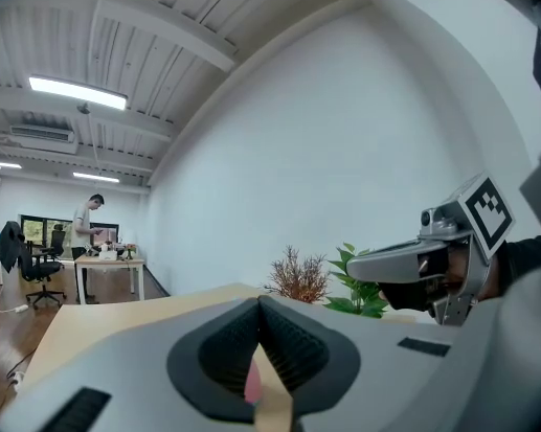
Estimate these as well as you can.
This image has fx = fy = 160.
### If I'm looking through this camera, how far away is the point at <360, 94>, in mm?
730 millimetres

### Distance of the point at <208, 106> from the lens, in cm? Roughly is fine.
185 centimetres

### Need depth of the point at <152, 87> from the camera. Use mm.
1661 millimetres

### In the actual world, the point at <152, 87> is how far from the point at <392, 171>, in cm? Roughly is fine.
315 centimetres

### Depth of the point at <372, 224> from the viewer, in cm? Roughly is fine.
67 centimetres

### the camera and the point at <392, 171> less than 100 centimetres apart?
Yes

